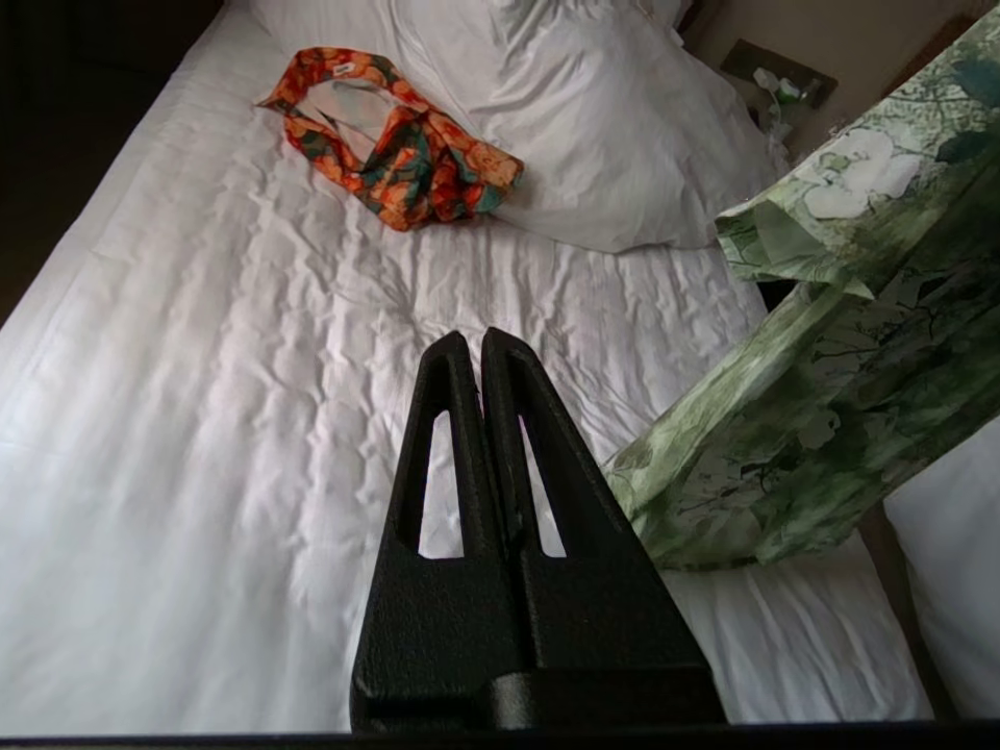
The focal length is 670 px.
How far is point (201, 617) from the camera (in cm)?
59.7
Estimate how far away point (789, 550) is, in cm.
73.3
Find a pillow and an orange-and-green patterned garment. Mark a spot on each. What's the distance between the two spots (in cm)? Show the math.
Pillow: pixel (581, 115), depth ~ 110.2 cm
Orange-and-green patterned garment: pixel (399, 140), depth ~ 104.8 cm
Offset across the image ~ 30.7 cm
Depth offset = 110.2 - 104.8 = 5.4 cm
Distance = sqrt(offset across the image**2 + depth offset**2) = sqrt(30.7**2 + 5.4**2) = 31.2 cm
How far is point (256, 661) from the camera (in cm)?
58.8
